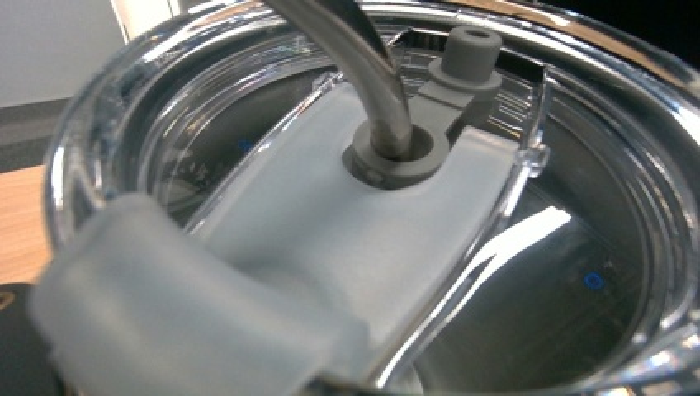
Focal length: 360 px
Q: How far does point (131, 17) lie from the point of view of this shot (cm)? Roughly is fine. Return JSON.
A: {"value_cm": 154}
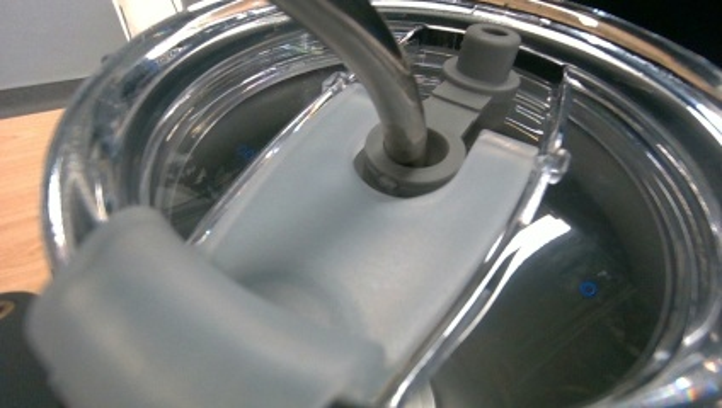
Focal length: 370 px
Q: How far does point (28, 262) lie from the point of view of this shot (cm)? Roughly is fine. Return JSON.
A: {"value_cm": 27}
